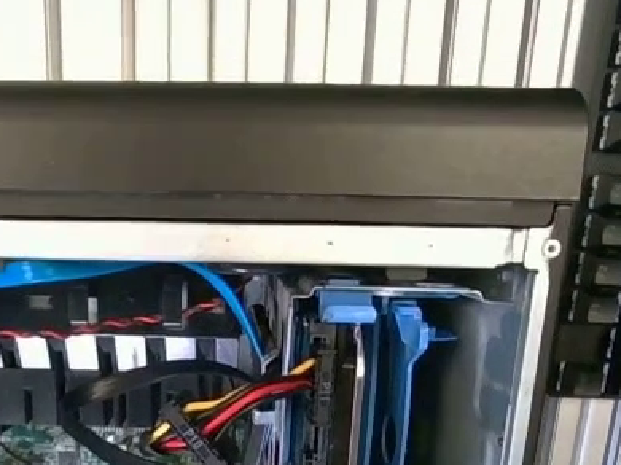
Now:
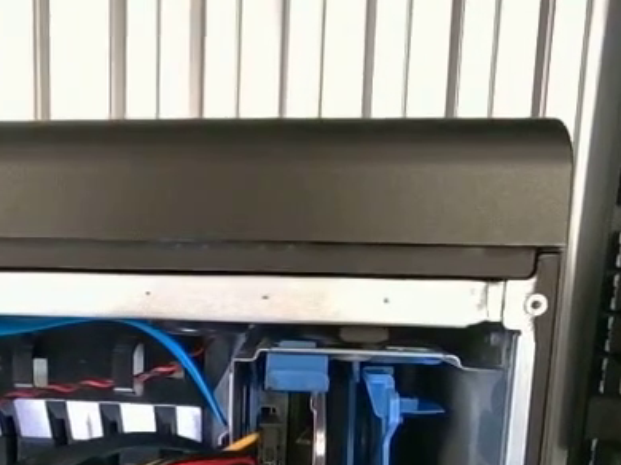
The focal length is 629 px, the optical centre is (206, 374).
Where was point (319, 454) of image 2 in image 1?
[359, 376]
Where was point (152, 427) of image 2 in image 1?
[192, 357]
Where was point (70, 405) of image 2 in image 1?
[118, 339]
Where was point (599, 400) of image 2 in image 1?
[568, 327]
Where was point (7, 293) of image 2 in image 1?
[100, 241]
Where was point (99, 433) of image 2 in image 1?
[143, 364]
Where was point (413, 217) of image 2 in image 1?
[456, 174]
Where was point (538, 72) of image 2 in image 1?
[527, 23]
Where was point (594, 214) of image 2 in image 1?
hidden
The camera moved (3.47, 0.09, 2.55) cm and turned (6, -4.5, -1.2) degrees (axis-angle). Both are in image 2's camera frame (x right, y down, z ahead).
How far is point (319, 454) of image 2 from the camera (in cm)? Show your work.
Same point in image 1: (359, 376)
Lens distortion: small
Corrected for the turn = (359, 376) rotated by (-6, 4.5, 1.2) degrees = (413, 447)
Disparity in x = 413 - 319 = 94 px
Pixels from centre = 413 - 206 = 207 px
Depth = (focal length × move right - pixels from centre × move ahead) / disparity = (629 × 3.47 - 207 × 2.55) / 94 = (2182.63 - 527.85) / 94 = 1654.78 / 94 = 17.6 cm
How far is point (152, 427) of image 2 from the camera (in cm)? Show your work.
Same point in image 1: (192, 357)
Lens distortion: small
Corrected for the turn = (192, 357) rotated by (-6, 4.5, 1.2) degrees = (241, 423)
Disparity in x = 241 - 152 = 89 px
Pixels from centre = 241 - 206 = 35 px
Depth = (focal length × move right - pixels from centre × move ahead) / disparity = (629 × 3.47 - 35 × 2.55) / 89 = (2182.63 - 89.25) / 89 = 2093.38 / 89 = 23.5 cm
